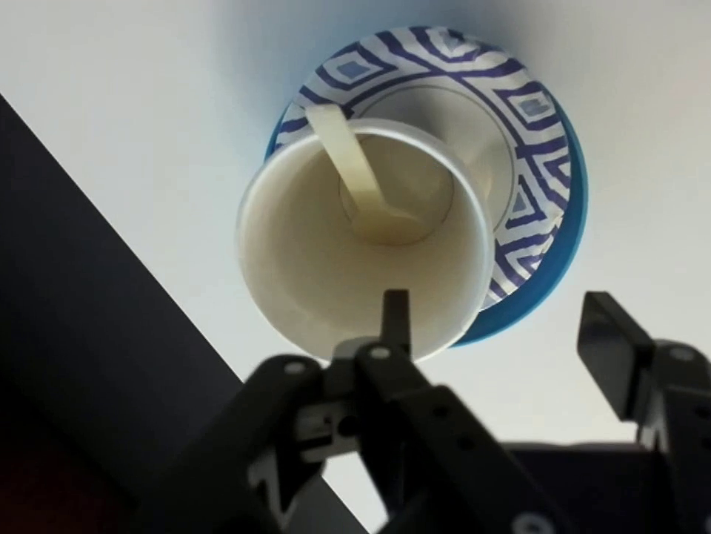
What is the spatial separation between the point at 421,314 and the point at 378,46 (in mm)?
122

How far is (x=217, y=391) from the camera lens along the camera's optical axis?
0.745 metres

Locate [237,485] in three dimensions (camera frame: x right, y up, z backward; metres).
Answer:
(-0.018, -0.034, -0.086)

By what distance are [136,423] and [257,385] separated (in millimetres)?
765

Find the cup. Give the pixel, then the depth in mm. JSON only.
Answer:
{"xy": [352, 290], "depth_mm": 255}

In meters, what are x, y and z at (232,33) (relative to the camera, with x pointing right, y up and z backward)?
(-0.071, 0.137, -0.325)

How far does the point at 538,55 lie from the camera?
0.305 metres

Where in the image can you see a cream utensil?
(349, 159)

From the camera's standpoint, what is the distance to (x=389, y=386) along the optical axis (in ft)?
0.359

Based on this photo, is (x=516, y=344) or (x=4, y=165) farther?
(x=4, y=165)

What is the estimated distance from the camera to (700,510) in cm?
6.8

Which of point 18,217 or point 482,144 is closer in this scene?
point 482,144

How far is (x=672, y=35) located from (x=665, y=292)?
162 mm

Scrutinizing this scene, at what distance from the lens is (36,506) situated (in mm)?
776

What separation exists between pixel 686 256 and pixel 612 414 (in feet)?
0.445

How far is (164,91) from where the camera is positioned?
0.347 m

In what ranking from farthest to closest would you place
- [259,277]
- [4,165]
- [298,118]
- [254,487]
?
[4,165], [298,118], [259,277], [254,487]

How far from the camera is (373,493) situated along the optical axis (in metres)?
0.470

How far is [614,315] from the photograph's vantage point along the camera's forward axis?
0.143m
